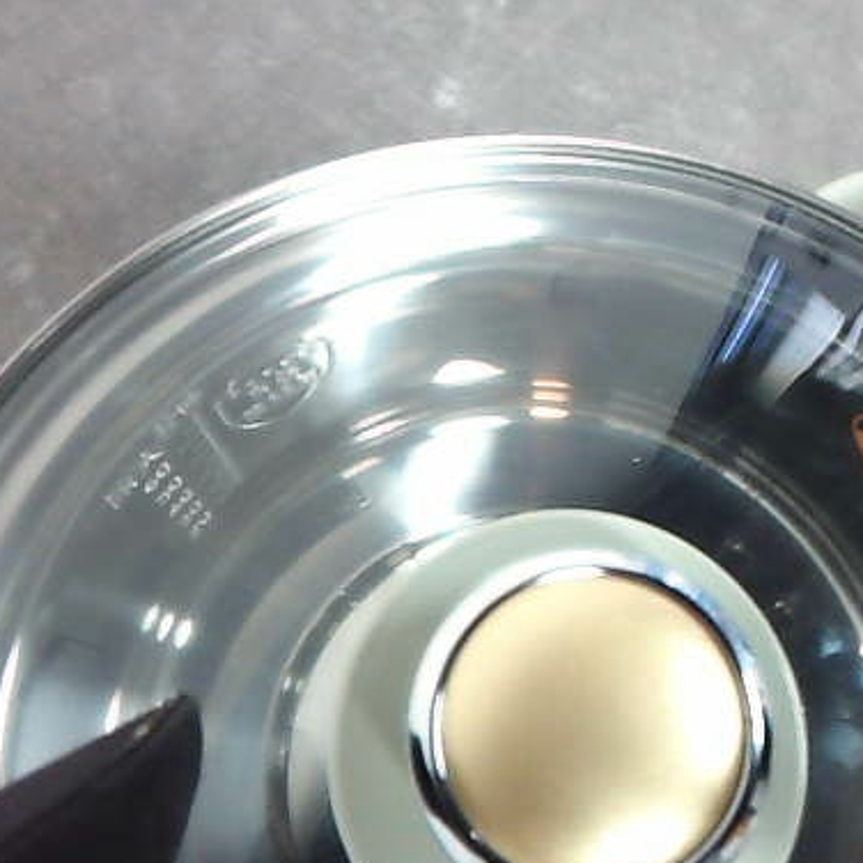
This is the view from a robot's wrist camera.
jaws-to-knob at pixel (584, 744) translation - Right 0.4 centimetres, down 0.1 centimetres and back 0.3 centimetres.
the lid at pixel (265, 490) depth along approach from the gripper tips - 10.0 centimetres.
the lid at pixel (265, 490) side-to-side offset from the jaws - Left 6.3 centimetres.
